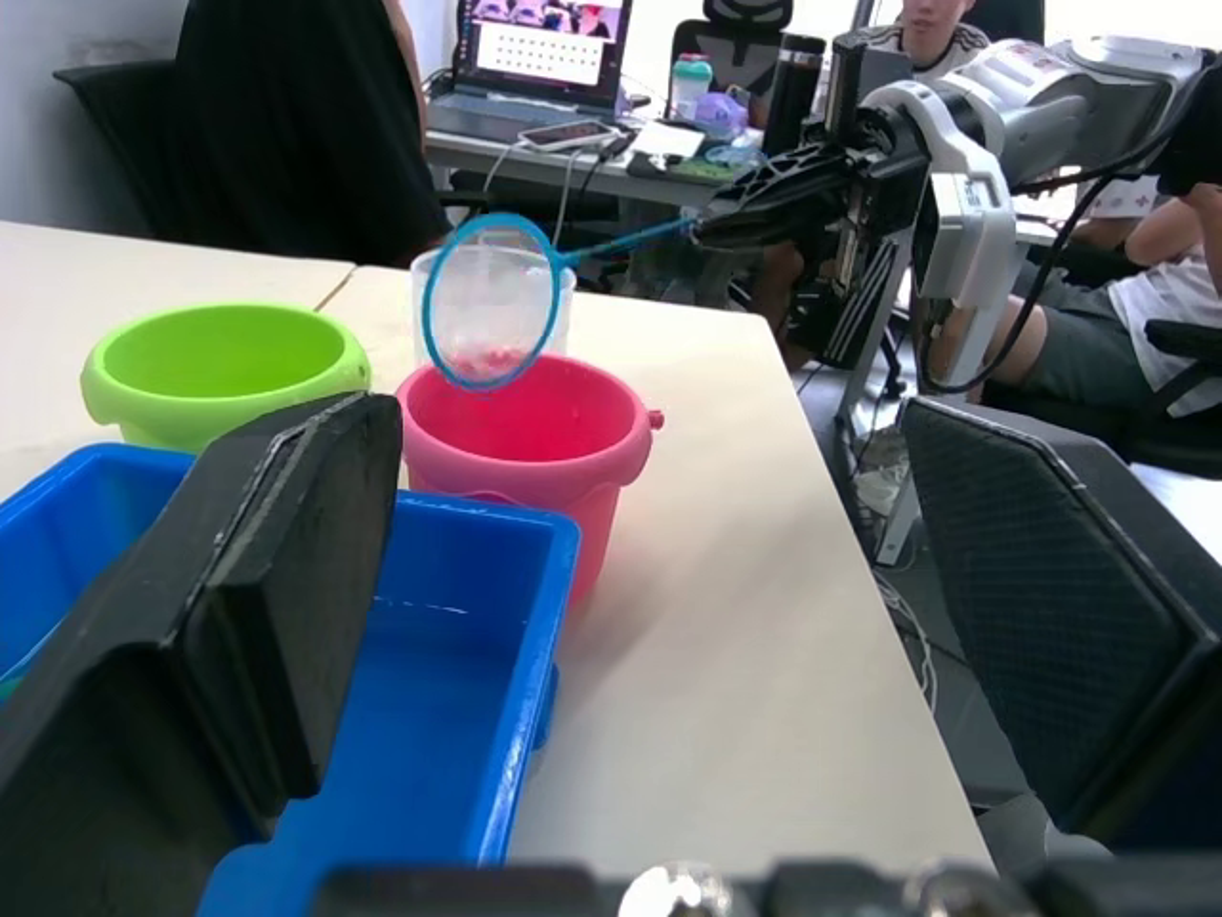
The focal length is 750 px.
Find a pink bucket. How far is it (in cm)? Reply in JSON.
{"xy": [558, 440], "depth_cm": 35.6}
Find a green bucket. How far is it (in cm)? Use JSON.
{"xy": [184, 377], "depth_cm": 35.4}
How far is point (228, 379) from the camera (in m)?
0.366
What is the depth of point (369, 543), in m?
0.086
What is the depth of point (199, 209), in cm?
86.8
